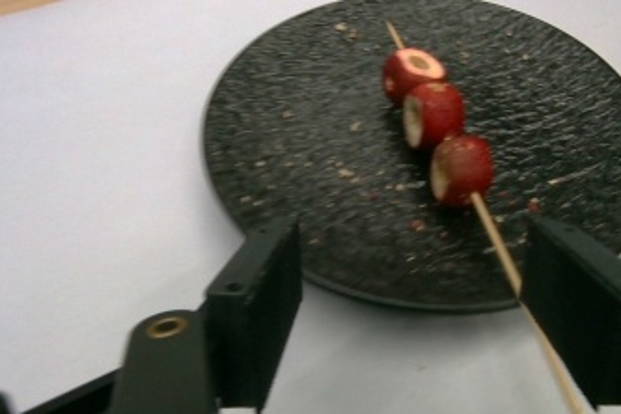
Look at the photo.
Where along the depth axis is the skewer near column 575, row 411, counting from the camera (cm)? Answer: 13.8 centimeters
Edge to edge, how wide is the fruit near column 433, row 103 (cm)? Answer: 2.7 centimeters
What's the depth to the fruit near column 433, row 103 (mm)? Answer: 172 millimeters
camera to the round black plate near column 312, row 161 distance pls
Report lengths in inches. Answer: 7.3 inches
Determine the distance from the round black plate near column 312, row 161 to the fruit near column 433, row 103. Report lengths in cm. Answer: 6.0 centimeters
